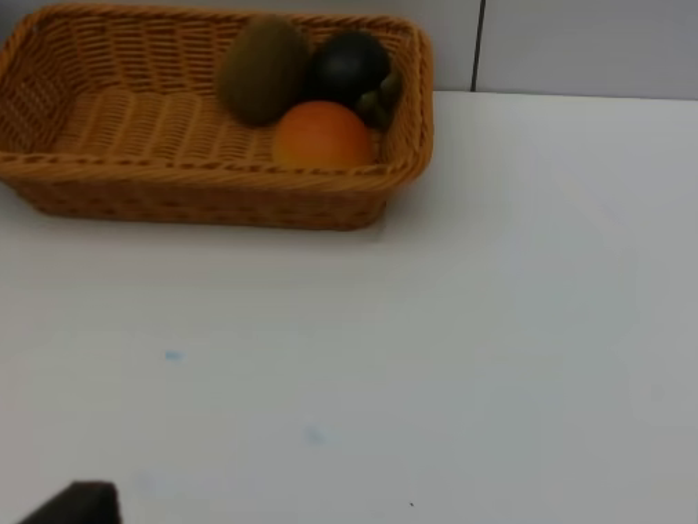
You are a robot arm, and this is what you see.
(1) Is the kiwi located at [262, 73] small enough across to fit a 20 centimetres opening?
1. No
2. Yes
Solution: 2
(2) How far is the kiwi located at [262, 73] from me, looking through this camera?
1. 43.4 centimetres
2. 98.5 centimetres
3. 65.4 centimetres
Solution: 3
(3) Tell me the distance from the viewpoint to the orange basket located at [93, 115].
1. 70.1 centimetres
2. 50.0 centimetres
3. 98.3 centimetres
4. 137.8 centimetres
Solution: 1
